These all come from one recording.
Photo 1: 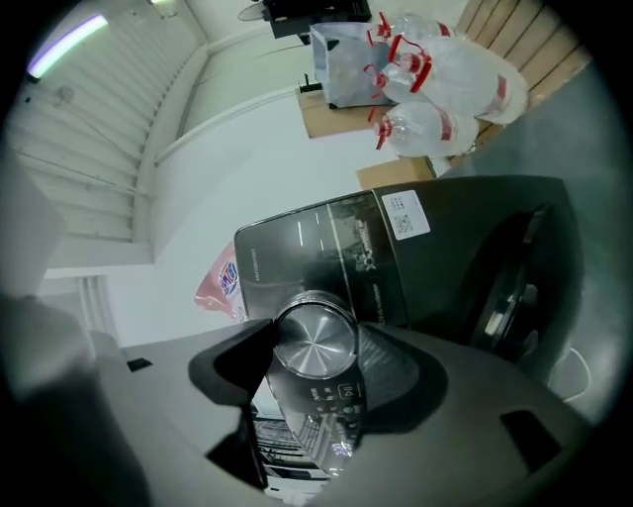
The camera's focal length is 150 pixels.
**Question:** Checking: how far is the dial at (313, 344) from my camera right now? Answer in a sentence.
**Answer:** The dial at (313, 344) has a depth from the camera of 9.0 cm.

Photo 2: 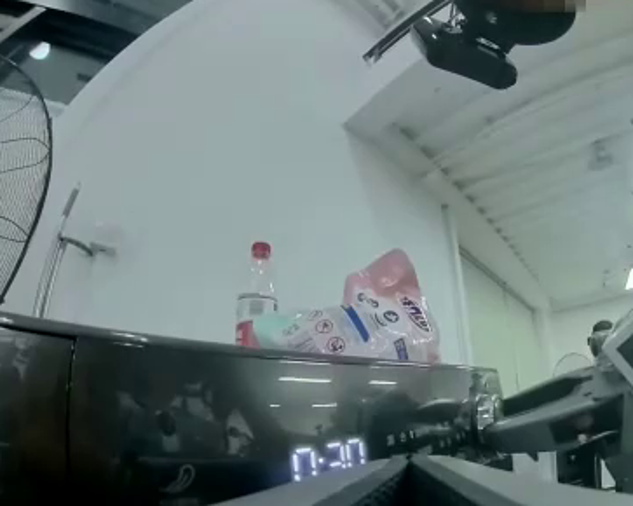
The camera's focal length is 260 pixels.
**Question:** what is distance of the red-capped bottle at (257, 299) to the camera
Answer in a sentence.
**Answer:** Along the camera's viewing axis, the red-capped bottle at (257, 299) is 40.7 cm out.

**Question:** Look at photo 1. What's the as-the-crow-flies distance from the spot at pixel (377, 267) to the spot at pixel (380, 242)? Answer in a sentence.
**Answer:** From the spot at pixel (377, 267) to the spot at pixel (380, 242) it is 1.8 cm.

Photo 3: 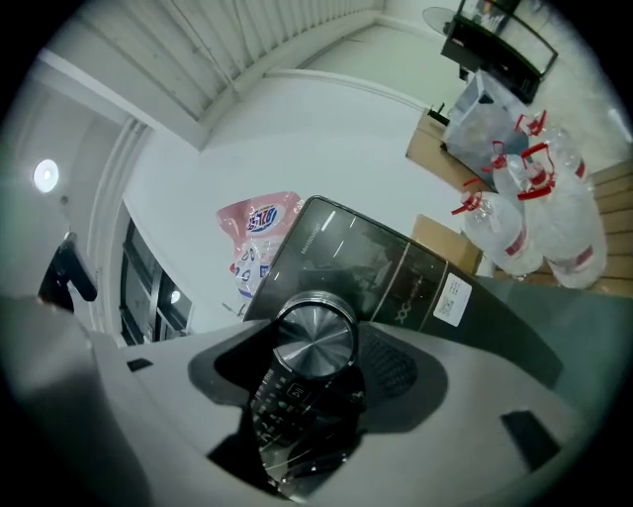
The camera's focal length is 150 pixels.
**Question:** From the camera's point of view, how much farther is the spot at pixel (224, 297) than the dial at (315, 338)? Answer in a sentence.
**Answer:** Measured from the camera, the spot at pixel (224, 297) sits behind the dial at (315, 338) by 85.7 cm.

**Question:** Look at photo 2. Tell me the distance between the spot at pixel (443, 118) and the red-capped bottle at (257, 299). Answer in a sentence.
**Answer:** The Euclidean distance from the spot at pixel (443, 118) to the red-capped bottle at (257, 299) measures 201.1 cm.

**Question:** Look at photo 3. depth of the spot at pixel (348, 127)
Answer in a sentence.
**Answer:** The spot at pixel (348, 127) appears at a camera distance of 88.5 cm.

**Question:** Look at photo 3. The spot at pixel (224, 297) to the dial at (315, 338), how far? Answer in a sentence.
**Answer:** distance from the spot at pixel (224, 297) to the dial at (315, 338) is roughly 112.3 cm

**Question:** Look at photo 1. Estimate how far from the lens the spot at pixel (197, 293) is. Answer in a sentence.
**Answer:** The distance from the camera to the spot at pixel (197, 293) is 23.7 cm.

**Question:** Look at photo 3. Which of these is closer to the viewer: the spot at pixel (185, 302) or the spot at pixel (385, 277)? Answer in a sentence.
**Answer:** Depth-wise, of the spot at pixel (185, 302) and the spot at pixel (385, 277), the nearer is the spot at pixel (385, 277).

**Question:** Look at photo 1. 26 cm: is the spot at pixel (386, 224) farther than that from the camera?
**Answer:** No

